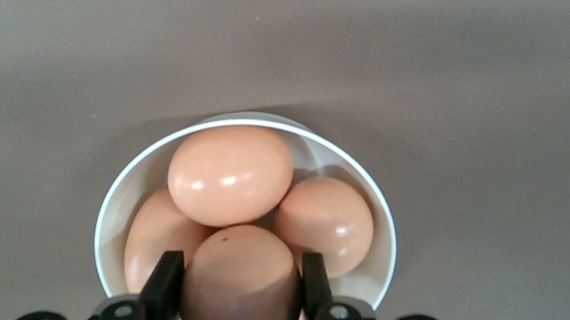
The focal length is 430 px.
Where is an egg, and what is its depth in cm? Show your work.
Pixel: (229, 174)
Endpoints: (168, 176), (291, 176)
Apparent size = 291 - 168 = 123 px
Actual size: about 4.9 cm
Depth = focal length * actual size / apparent size = 430 * 4.9 / 123 = 17.1 cm
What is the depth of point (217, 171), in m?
0.161
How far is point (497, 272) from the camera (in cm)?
23.3
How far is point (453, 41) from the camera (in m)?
0.190
